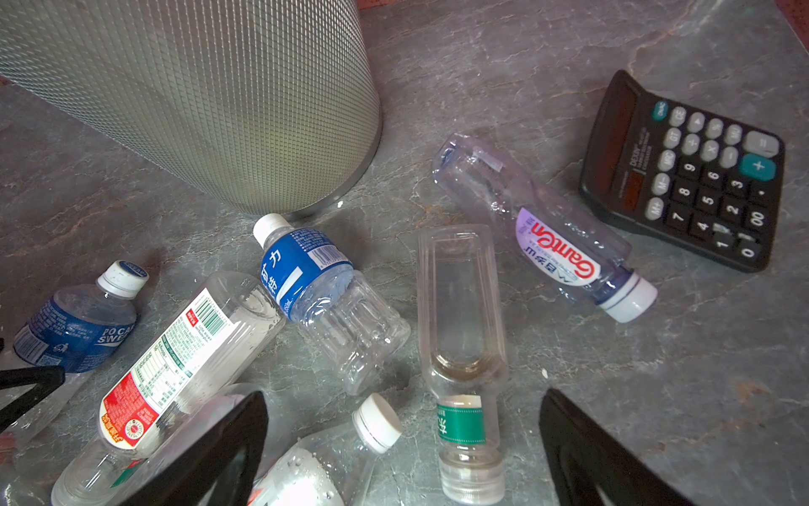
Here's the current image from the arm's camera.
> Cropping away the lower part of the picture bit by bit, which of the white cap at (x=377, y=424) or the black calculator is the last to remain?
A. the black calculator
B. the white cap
A
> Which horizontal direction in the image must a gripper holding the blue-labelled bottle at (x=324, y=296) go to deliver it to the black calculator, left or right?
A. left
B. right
B
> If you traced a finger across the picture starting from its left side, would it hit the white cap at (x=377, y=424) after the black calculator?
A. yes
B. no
B
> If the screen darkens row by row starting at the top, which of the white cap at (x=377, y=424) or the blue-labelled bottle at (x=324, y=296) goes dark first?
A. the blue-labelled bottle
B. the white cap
A
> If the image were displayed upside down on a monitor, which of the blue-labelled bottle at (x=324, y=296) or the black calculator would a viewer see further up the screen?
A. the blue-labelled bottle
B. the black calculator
A
